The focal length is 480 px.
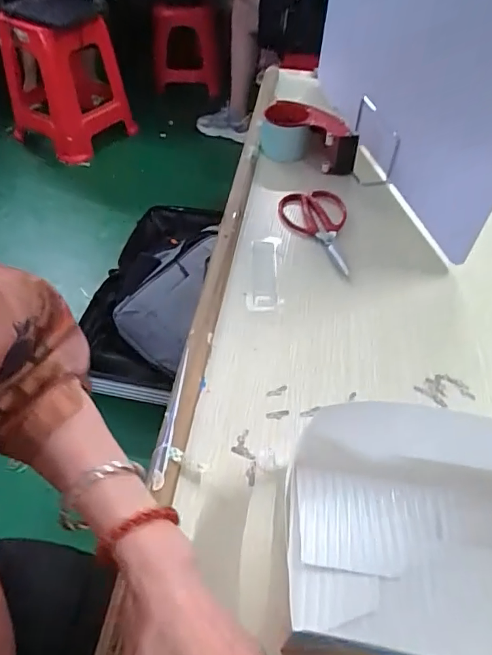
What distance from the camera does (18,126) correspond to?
2273mm

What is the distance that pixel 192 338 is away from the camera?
20.95 inches

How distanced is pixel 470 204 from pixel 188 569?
134.5 cm

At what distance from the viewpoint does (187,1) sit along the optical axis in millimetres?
1954

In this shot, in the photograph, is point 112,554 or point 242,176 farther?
point 242,176

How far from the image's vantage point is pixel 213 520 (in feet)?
1.36

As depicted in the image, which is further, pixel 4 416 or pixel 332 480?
pixel 332 480

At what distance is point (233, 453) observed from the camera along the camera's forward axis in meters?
0.46

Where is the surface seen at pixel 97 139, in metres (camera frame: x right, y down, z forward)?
(-0.621, -0.784, 1.983)

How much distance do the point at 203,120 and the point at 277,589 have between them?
2151mm

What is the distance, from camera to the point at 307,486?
0.43 meters

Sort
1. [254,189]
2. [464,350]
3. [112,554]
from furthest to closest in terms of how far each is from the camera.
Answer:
[254,189] → [464,350] → [112,554]

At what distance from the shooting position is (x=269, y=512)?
0.42 metres

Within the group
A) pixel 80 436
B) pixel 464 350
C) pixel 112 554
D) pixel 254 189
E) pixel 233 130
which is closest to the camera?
pixel 112 554

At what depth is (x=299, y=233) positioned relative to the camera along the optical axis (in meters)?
0.69

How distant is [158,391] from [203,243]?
0.41 m

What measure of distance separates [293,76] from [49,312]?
872 millimetres

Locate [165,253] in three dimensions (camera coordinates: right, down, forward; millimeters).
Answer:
(-229, -210, 1347)

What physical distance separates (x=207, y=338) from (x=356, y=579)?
281mm

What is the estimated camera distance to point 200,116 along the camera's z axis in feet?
7.34

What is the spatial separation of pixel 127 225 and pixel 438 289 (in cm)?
144.4

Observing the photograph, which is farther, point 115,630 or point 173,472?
point 173,472

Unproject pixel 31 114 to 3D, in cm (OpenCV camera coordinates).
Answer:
(-96.3, -95.4, 213.0)
